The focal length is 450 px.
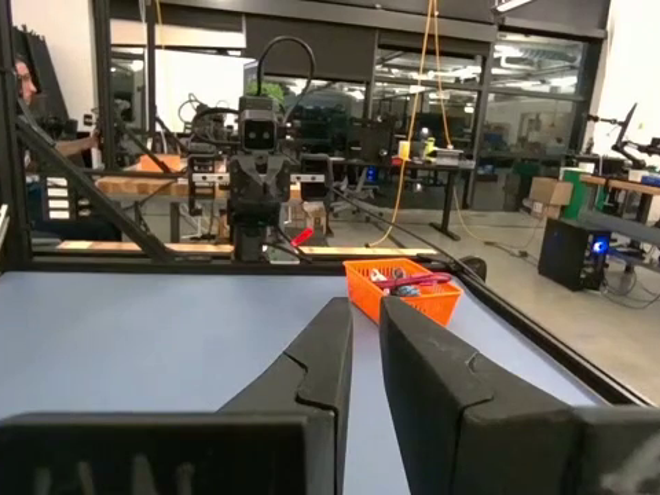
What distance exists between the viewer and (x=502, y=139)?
505.5 centimetres

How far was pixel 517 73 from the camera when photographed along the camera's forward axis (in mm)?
4880

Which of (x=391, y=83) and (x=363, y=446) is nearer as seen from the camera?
(x=363, y=446)

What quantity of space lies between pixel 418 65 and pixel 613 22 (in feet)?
7.268

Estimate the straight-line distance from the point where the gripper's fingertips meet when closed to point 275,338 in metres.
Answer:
0.447

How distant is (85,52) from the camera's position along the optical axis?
3492 millimetres

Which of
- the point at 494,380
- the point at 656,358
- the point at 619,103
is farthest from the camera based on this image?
the point at 619,103

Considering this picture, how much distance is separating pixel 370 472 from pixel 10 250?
0.651 m

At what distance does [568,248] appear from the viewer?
336.5 centimetres

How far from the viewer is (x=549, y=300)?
309.7cm

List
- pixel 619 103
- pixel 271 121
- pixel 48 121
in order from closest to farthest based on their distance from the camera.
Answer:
pixel 271 121, pixel 48 121, pixel 619 103

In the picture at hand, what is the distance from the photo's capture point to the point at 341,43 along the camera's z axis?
451.1cm

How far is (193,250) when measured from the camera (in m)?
0.813

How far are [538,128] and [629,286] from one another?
2.428 meters

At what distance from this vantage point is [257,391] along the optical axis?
0.203ft

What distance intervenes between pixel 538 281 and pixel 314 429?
3822 mm

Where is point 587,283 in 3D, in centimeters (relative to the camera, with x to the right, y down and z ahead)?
(193.4, 27.3, 331.4)

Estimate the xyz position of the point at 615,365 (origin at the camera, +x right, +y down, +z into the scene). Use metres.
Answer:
(1.454, 0.599, 2.249)

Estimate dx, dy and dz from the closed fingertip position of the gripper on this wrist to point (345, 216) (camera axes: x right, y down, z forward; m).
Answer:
(0.168, -0.367, 4.922)

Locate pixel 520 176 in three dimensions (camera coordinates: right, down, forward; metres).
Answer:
(2.286, -0.851, 5.311)

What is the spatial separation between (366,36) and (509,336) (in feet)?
14.896

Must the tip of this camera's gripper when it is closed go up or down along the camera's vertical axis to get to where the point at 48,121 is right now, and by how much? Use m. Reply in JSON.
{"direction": "up", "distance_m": 0.501}

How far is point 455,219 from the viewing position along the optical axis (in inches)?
207.88

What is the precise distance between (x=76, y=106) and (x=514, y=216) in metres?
4.682

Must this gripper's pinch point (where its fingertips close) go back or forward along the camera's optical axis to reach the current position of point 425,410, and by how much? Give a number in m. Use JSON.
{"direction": "back", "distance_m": 0.036}

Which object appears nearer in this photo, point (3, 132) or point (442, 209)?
point (3, 132)

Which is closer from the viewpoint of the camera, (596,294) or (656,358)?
(656,358)
